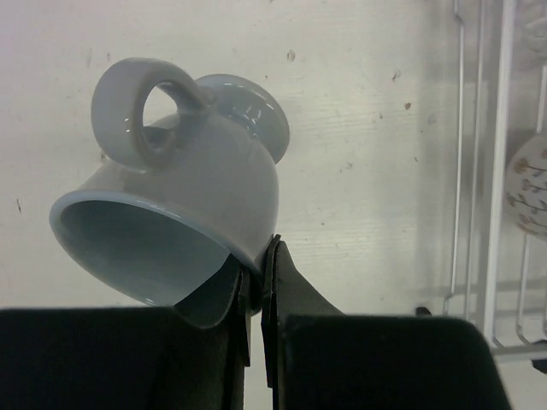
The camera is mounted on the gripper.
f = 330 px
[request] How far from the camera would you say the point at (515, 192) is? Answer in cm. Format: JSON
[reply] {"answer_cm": 24.0}
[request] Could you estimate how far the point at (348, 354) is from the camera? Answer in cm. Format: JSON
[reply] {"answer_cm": 3.3}
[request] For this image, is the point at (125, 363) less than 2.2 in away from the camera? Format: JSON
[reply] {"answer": true}
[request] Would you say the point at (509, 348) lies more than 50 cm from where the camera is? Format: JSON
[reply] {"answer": false}
